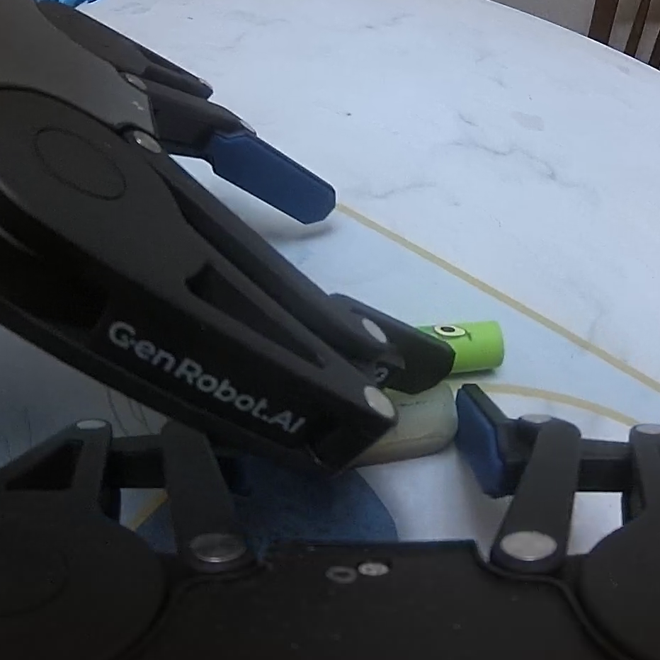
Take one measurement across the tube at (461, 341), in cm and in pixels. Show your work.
Real size ~ 1.8 cm
Endpoints: (460, 323), (465, 373)
Size in the image = sqrt((465 - 460)**2 + (373 - 323)**2) = 50 px
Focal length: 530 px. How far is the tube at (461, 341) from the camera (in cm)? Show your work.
Distance from the camera = focal length * real size / size in the image = 530 * 1.8 / 50 = 19.1 cm
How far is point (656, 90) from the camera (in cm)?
35.0
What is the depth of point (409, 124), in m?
0.285
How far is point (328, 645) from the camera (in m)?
0.043
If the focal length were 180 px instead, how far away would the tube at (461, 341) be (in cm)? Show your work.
Distance from the camera = focal length * real size / size in the image = 180 * 1.8 / 50 = 6.5 cm
